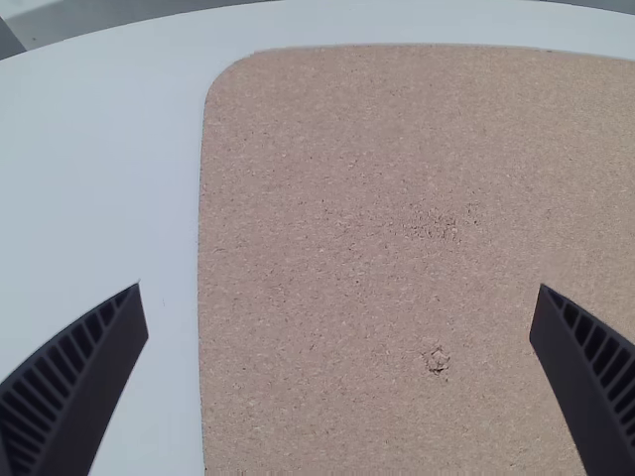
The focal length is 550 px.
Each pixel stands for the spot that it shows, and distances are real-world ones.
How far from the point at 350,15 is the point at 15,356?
304 mm

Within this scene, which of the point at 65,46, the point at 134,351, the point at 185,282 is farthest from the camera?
the point at 65,46

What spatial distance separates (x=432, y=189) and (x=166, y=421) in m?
0.190

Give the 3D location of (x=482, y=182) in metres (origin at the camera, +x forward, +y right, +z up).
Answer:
(0.292, 0.077, 0.036)

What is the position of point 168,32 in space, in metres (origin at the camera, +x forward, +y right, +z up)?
(0.327, -0.118, 0.145)

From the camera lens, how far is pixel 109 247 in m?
0.287

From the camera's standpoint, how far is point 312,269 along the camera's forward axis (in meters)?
0.281

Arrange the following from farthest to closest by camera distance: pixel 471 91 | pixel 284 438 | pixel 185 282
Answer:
pixel 471 91, pixel 185 282, pixel 284 438

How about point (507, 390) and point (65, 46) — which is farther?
point (65, 46)

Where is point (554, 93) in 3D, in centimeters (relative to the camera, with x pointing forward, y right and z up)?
(30.9, 13.3, 9.7)

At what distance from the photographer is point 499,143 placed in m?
0.299

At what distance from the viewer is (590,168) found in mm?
295

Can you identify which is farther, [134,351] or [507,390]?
[507,390]

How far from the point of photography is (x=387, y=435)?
25.8 centimetres

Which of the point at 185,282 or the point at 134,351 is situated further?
the point at 185,282

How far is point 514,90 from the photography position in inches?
12.15

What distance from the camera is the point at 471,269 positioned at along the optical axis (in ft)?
0.918

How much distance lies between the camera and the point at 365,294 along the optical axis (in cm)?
27.7

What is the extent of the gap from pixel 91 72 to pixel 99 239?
0.123 m

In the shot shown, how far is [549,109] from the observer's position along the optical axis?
30.5 centimetres

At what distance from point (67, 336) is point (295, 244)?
19.2cm

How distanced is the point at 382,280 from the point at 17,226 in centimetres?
23.1
